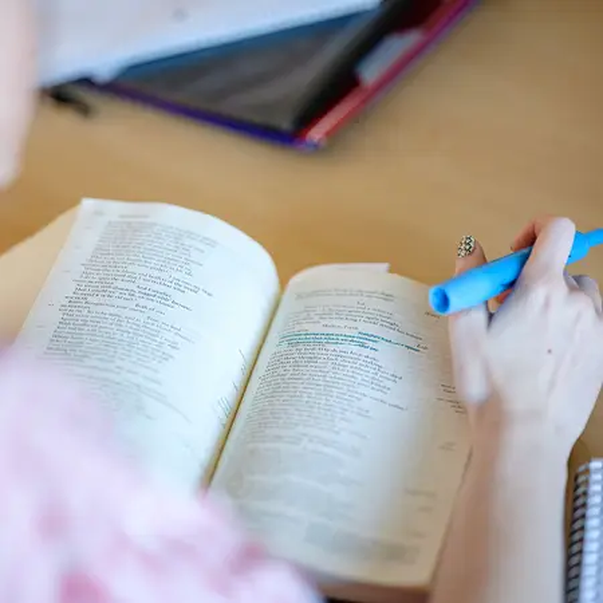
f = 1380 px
width (the highlighter barrel) (centimeters)	1.7
